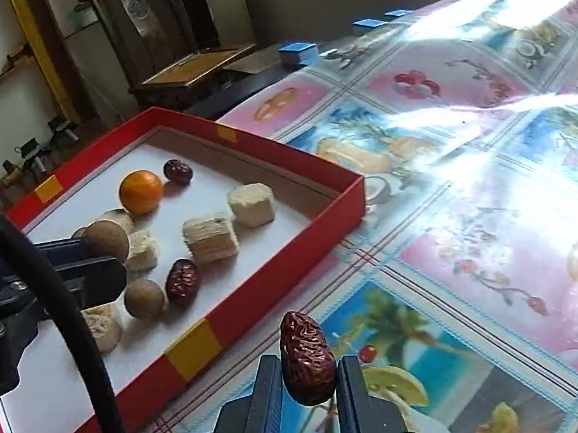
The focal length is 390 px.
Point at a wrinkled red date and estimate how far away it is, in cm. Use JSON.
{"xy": [310, 370], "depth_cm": 11.8}
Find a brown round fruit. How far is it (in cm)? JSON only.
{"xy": [102, 239], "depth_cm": 14.9}
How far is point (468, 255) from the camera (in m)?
0.211
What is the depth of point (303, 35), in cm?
164.9
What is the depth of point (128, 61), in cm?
141.7
